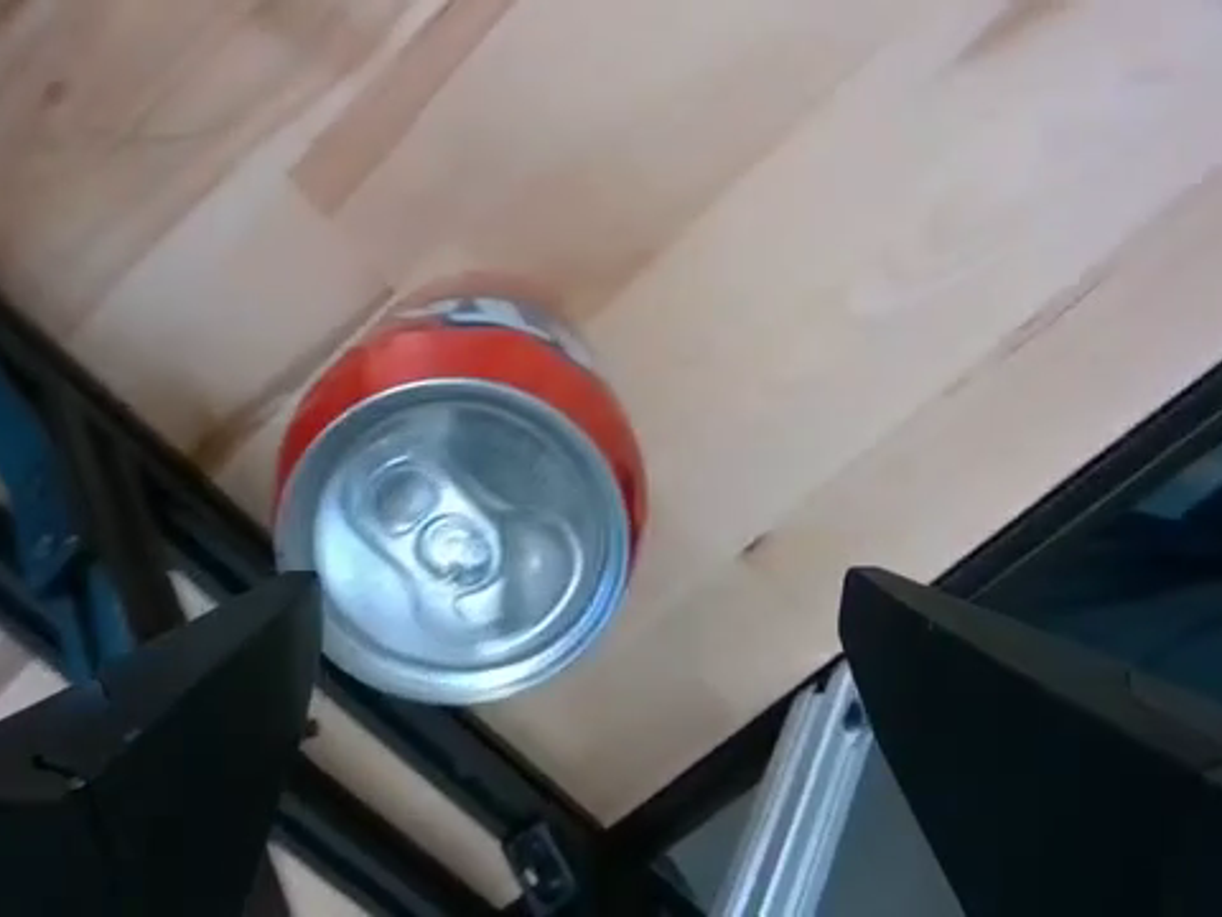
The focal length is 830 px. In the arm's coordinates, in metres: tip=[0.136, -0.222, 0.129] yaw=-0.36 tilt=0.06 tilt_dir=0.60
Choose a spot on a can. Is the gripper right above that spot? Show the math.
Can: at (462, 467)
Where the gripper would land: (578, 560)
Gap right in the picture ≈ -0.016 m
Gap up in the picture ≈ 0.014 m
Picture right, in the arm's axes = (cos(yaw), sin(yaw)) = (cos(-0.36), sin(-0.36)) = (0.936, -0.352)
Picture up, in the arm's axes = (-sin(yaw), cos(yaw)) = (0.352, 0.936)
Move = gap right · picture right + gap up · picture up = -0.016 · (0.936, -0.352) + 0.014 · (0.352, 0.936) = (-0.010, 0.019) m
Goal = tip + move = (0.136, -0.222) + (-0.010, 0.019) = (0.126, -0.203) m
Length of the move = √((-0.010)² + 0.019²) = 0.021 m
Lined up (within 0.02 m)? 0.021 ≥ 0.02, so no
